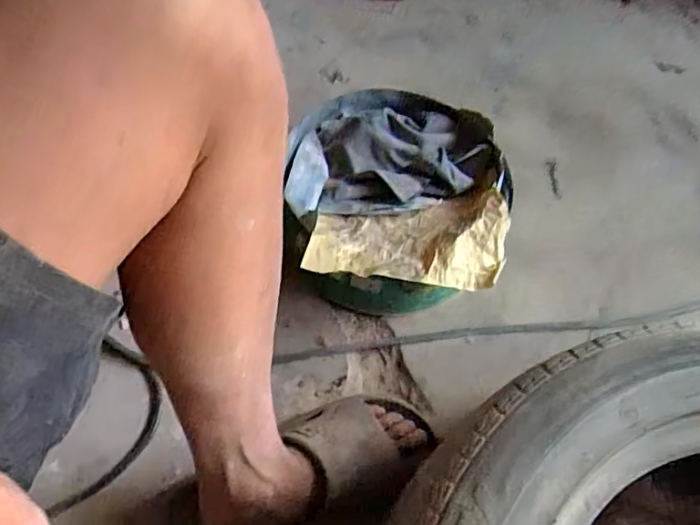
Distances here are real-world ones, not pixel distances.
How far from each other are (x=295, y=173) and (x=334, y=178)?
0.151 ft

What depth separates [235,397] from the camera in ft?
1.304

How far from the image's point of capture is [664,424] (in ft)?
1.346

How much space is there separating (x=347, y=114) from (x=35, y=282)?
511 mm

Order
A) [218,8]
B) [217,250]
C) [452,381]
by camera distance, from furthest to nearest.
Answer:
[452,381]
[217,250]
[218,8]

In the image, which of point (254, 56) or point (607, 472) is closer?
point (254, 56)

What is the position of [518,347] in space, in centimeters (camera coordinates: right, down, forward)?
(19.4, 9.8, 64.6)

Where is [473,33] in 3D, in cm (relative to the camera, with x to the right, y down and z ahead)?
(19.6, -36.3, 88.8)

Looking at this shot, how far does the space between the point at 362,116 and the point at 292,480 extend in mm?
435

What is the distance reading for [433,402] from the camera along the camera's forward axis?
2.038 ft

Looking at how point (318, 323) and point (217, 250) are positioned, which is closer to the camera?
point (217, 250)

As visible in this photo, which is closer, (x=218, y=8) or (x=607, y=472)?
(x=218, y=8)

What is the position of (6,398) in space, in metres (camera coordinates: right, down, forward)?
(-0.158, 0.063, 0.258)

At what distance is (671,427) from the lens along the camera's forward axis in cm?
41.3

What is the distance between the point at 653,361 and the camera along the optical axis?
0.425m

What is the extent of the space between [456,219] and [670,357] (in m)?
0.256

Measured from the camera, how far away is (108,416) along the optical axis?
0.625 metres

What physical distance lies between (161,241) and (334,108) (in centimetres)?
43.2

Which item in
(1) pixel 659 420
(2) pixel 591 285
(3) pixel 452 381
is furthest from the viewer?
(2) pixel 591 285

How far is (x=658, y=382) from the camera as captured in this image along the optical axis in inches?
16.39

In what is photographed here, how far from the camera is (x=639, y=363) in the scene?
0.423m

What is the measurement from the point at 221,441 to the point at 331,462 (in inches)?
4.65

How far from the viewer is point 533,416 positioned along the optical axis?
397 mm
